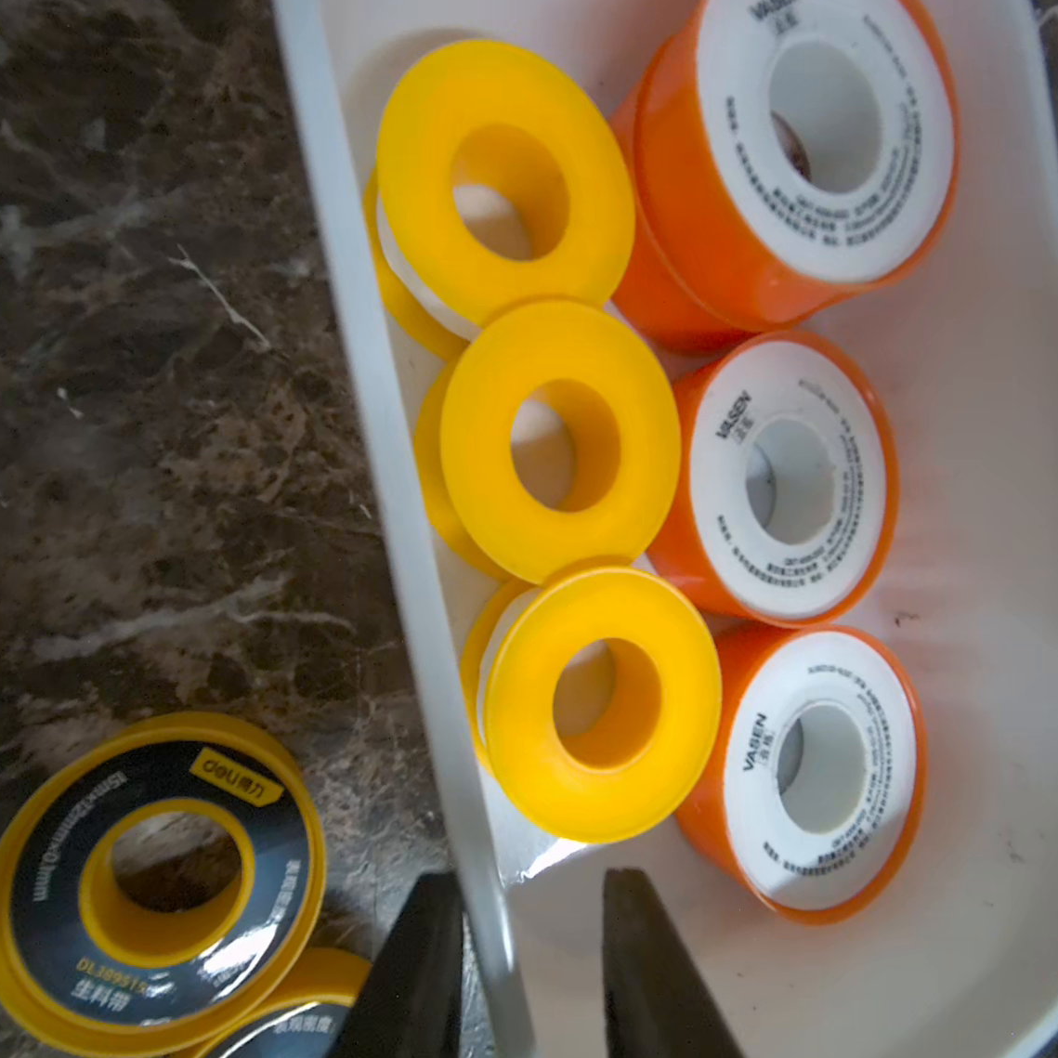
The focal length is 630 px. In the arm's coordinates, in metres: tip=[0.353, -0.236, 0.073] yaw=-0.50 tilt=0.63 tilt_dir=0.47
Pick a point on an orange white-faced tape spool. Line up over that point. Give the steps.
Orange white-faced tape spool: at (800, 812)
Spot straight below the gripper: (432, 777)
Error right in the picture ≈ 0.094 m
Error up in the picture ≈ -0.014 m
Picture right, in the arm's axes = (cos(yaw), sin(yaw)) = (cos(-0.50), sin(-0.50)) = (0.878, -0.479)
Picture up, in the arm's axes = (-sin(yaw), cos(yaw)) = (0.479, 0.878)
Move = error right × picture right + error up × picture up = 0.094 × (0.878, -0.479) + (-0.014) × (0.479, 0.878) = (0.076, -0.057) m
Goal = tip + move = (0.353, -0.236) + (0.076, -0.057) = (0.429, -0.293) m
Distance to move = √(0.076² + (-0.057)²) = 0.095 m
Lined up before moving (within 0.02 m)? 0.095 ≥ 0.02, so no
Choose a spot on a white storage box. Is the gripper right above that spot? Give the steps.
White storage box: at (911, 1001)
Spot straight below the gripper: (432, 777)
Error right in the picture ≈ 0.102 m
Error up in the picture ≈ -0.047 m
Picture right, in the arm's axes = (cos(yaw), sin(yaw)) = (cos(-0.50), sin(-0.50)) = (0.878, -0.479)
Picture up, in the arm's axes = (-sin(yaw), cos(yaw)) = (0.479, 0.878)
Move = error right × picture right + error up × picture up = 0.102 × (0.878, -0.479) + (-0.047) × (0.479, 0.878) = (0.067, -0.090) m
Goal = tip + move = (0.353, -0.236) + (0.067, -0.090) = (0.420, -0.326) m
Distance to move = √(0.067² + (-0.090)²) = 0.112 m
Lined up (within 0.02 m)? 0.112 ≥ 0.02, so no
